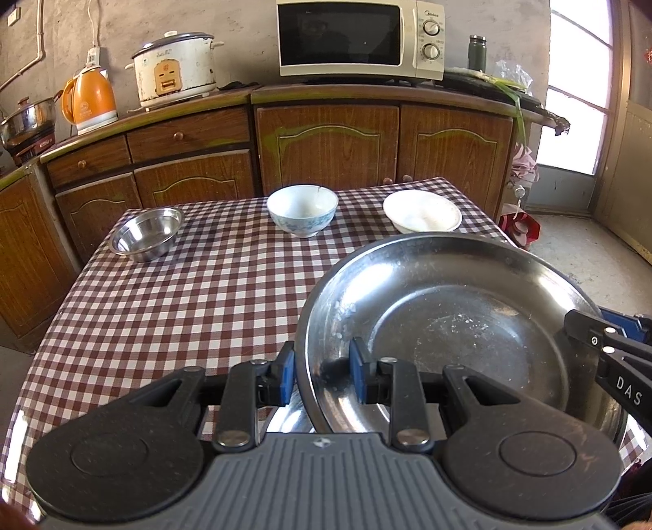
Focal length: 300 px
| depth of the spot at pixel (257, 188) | 33 inches |
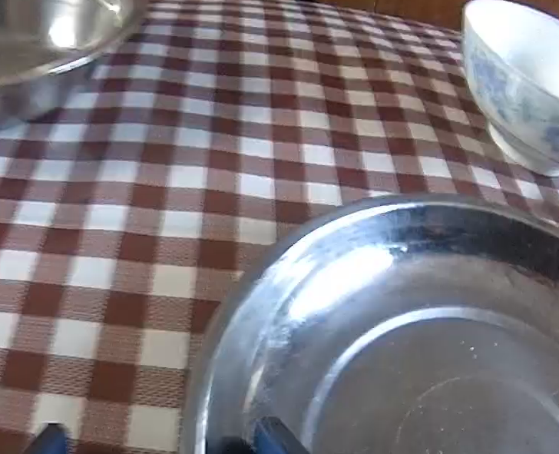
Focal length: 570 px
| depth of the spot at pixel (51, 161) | 10 inches |
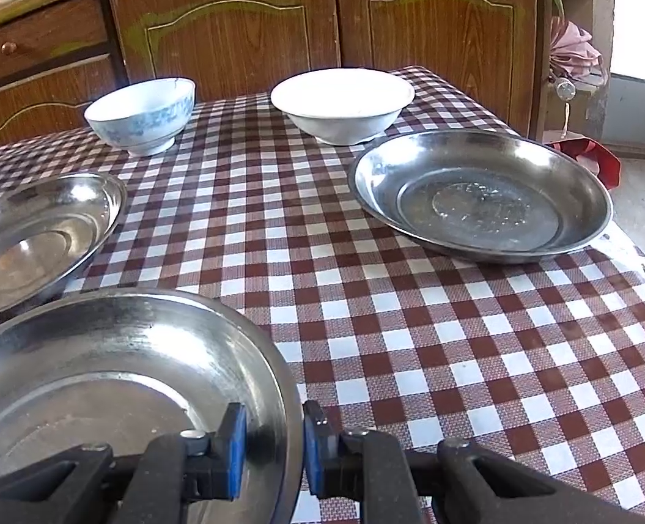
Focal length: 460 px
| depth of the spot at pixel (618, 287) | 11 inches |
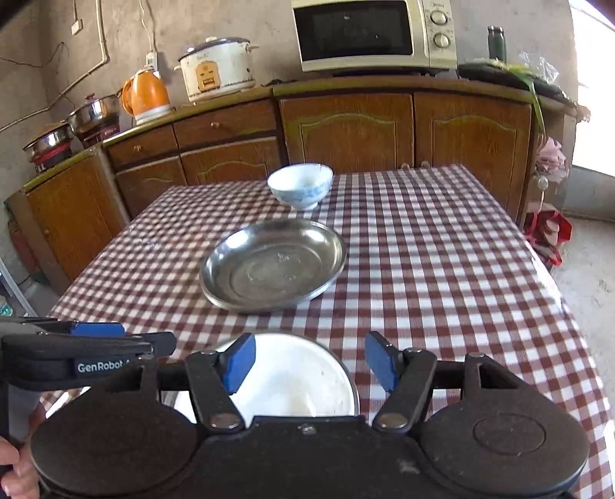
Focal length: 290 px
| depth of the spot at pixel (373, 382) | 10 inches |
